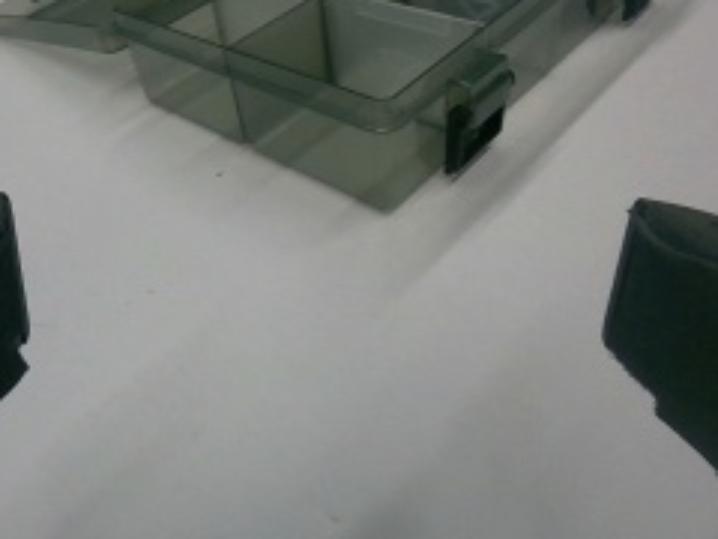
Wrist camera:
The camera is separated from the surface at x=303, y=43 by 229 mm.
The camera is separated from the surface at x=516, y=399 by 156 mm.
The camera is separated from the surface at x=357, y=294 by 180 mm.
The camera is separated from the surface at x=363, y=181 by 198 mm.
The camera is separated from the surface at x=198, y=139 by 239 mm.
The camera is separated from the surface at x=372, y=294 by 180 mm.
